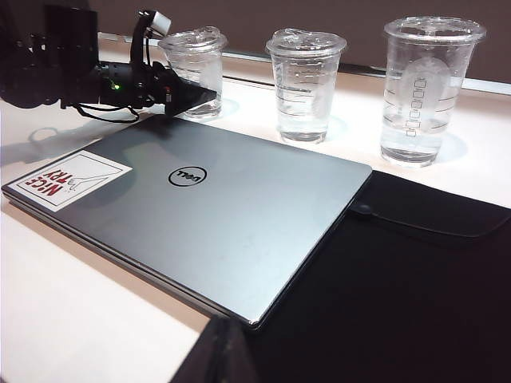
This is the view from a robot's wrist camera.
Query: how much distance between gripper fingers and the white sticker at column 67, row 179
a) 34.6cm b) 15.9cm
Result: a)
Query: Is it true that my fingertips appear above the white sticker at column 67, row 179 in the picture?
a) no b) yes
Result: a)
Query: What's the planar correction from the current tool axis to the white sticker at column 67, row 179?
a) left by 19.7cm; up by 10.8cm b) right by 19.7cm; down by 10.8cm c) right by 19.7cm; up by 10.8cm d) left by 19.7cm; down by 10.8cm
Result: d)
